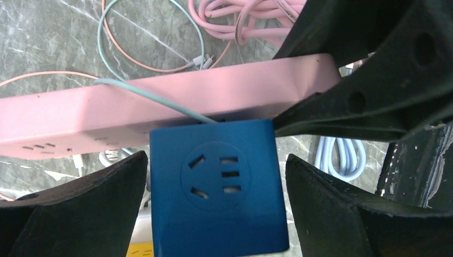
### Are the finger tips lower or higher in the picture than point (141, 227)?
Higher

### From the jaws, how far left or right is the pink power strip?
Left 6.0 cm

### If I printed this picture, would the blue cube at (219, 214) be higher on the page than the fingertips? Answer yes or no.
No

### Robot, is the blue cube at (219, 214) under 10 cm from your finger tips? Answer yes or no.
Yes

